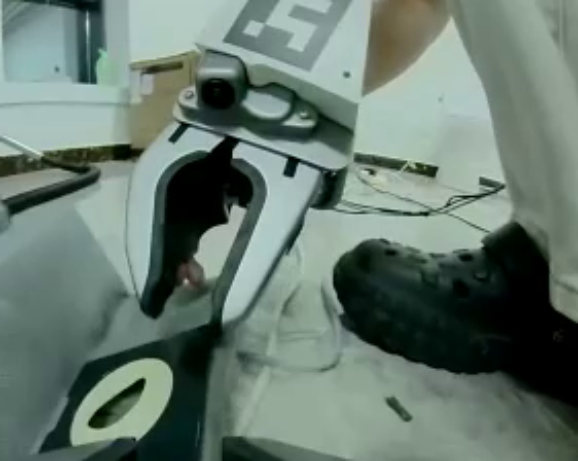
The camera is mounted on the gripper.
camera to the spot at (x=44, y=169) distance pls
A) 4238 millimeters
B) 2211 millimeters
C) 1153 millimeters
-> C) 1153 millimeters
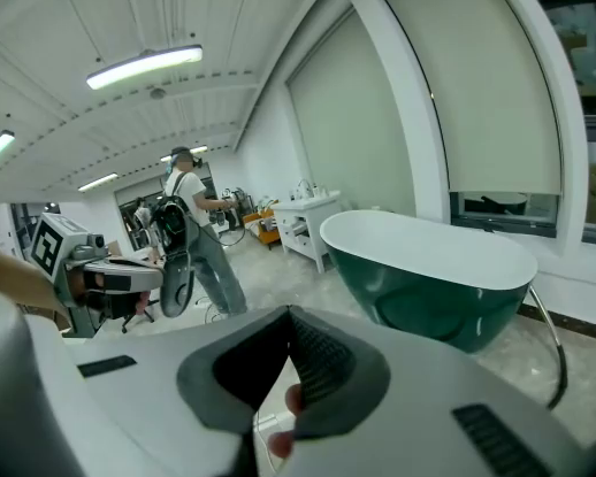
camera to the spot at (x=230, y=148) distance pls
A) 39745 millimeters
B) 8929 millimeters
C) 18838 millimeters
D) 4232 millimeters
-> D) 4232 millimeters
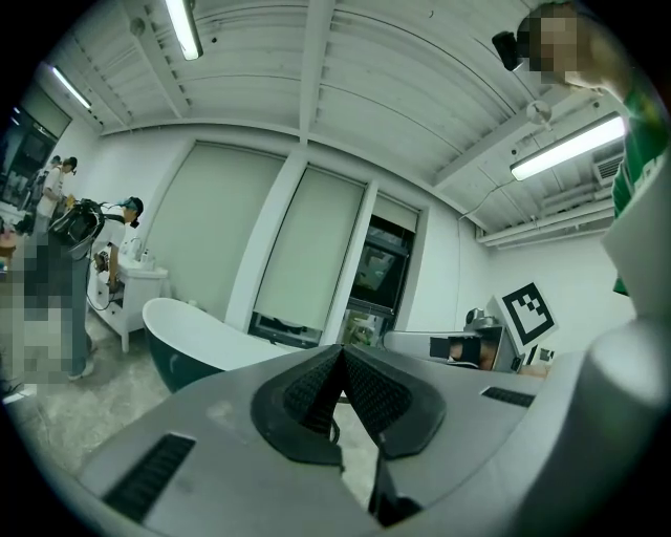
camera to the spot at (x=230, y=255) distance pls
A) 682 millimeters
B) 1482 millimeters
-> B) 1482 millimeters
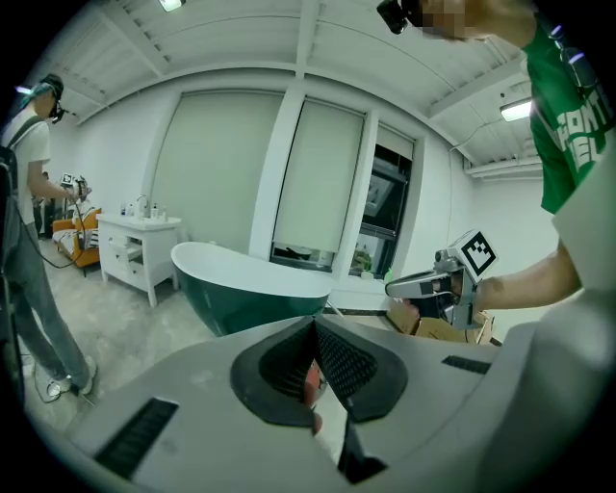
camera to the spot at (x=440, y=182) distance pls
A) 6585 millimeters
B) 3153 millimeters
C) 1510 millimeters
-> C) 1510 millimeters
